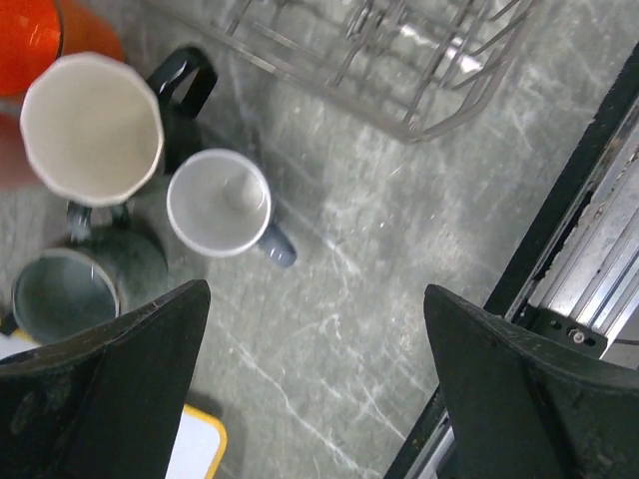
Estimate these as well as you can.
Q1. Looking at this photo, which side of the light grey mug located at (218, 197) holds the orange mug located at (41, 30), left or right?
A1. left

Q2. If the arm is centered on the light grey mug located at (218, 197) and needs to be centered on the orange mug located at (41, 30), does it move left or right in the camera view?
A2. left

